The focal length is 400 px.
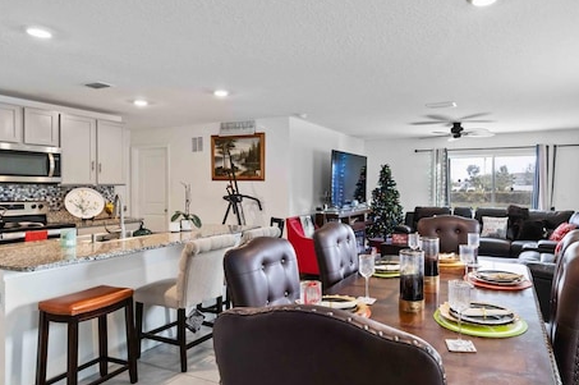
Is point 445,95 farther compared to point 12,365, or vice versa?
point 445,95

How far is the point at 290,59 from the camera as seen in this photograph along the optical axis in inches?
127

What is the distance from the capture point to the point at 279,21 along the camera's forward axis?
249 centimetres

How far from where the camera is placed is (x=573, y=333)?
1.36m

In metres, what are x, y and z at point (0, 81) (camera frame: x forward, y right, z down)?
(4.09, -2.69, -1.05)

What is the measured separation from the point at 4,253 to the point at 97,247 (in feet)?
1.67

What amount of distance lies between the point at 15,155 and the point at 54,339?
9.03 ft

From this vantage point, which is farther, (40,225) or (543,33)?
(40,225)

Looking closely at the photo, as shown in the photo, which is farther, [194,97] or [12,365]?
[194,97]

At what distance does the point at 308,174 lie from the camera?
6.44 metres

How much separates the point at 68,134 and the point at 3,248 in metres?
2.54

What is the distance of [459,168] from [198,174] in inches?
206

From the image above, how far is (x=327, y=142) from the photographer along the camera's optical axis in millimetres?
7137

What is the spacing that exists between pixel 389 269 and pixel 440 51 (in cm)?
171

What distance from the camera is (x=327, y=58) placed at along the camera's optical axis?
3.16 metres

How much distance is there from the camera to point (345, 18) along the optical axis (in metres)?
2.40

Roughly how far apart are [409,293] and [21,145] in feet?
15.2

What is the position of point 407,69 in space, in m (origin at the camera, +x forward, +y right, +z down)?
(3.38, 1.04, -1.08)

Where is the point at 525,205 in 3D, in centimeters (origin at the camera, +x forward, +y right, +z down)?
(728, 465, 25)

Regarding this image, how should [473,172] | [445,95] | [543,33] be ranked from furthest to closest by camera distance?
[473,172] > [445,95] > [543,33]

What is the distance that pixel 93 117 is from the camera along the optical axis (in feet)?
17.7

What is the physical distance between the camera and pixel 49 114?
196 inches

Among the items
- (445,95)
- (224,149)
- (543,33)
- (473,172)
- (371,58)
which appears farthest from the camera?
(473,172)
